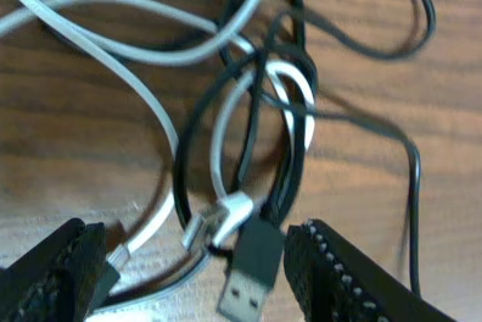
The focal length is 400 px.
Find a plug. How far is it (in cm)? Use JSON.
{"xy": [251, 275], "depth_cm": 11.8}
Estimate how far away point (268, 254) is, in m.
0.123
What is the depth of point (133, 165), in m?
0.142
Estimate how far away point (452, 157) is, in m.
0.187
